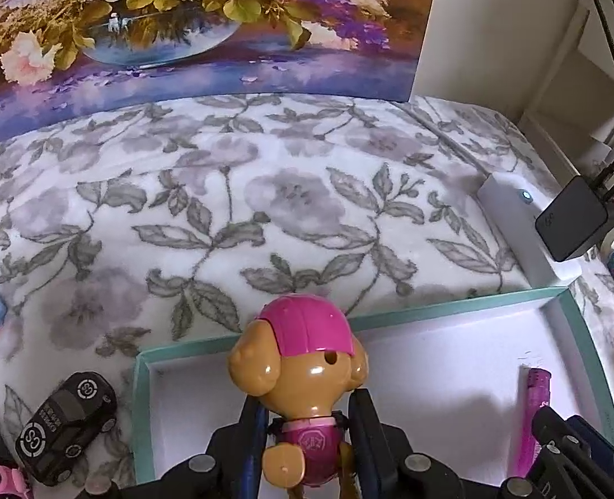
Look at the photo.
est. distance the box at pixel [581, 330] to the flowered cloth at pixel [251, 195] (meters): 0.271
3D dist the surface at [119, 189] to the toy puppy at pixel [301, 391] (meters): 0.228
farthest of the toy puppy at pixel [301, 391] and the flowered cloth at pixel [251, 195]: flowered cloth
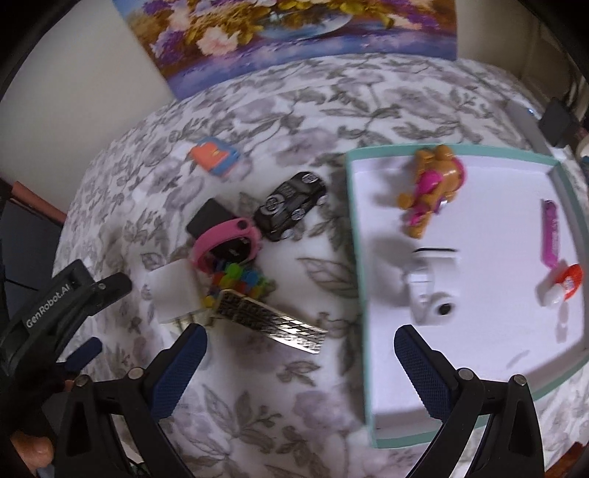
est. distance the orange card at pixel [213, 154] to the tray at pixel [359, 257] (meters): 0.205
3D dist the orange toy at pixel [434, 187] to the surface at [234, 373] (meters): 0.220
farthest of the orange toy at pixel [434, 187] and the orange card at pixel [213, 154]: orange card
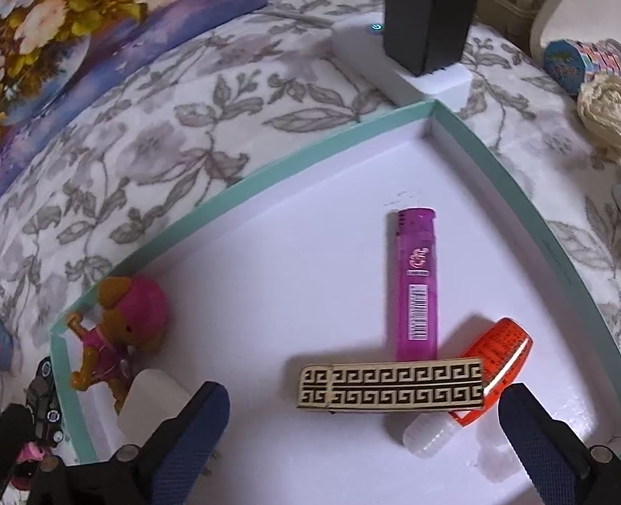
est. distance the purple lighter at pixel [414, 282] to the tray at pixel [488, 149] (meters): 0.083
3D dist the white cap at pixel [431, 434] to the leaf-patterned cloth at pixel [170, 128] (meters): 0.281
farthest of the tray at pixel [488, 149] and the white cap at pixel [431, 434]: tray
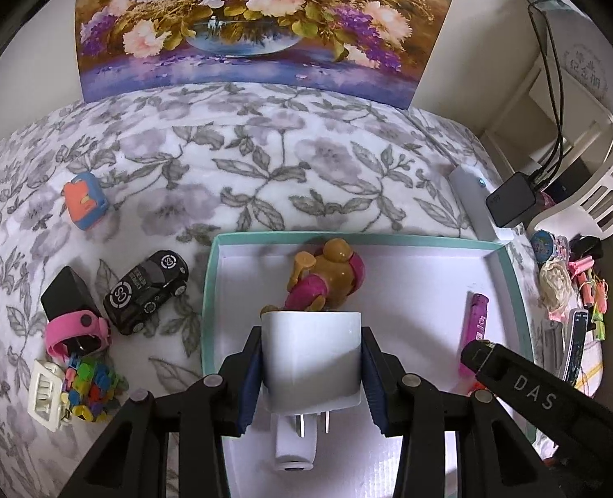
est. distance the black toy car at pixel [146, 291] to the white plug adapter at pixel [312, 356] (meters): 0.121
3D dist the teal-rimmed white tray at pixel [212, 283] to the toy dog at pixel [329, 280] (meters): 0.074
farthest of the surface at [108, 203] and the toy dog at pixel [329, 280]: surface at [108, 203]
